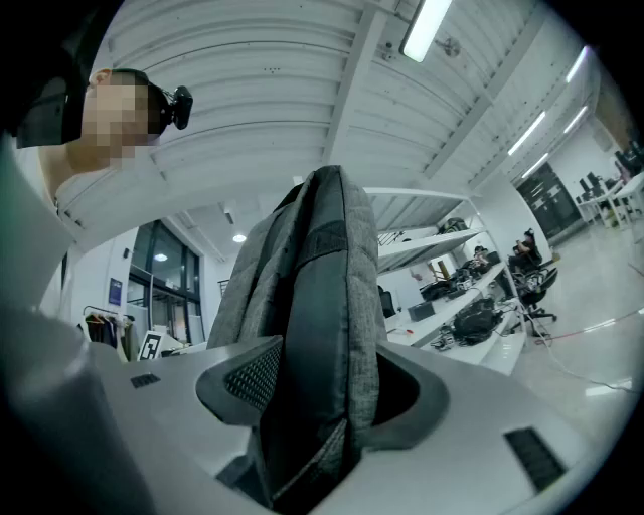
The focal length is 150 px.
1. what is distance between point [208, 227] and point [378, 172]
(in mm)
4175 mm
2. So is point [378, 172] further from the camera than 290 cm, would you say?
No
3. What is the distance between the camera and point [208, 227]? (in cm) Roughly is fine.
348 cm
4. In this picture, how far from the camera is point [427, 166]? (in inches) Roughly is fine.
78 in
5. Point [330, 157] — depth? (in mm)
1423 mm
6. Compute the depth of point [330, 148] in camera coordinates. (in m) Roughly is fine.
1.36 m
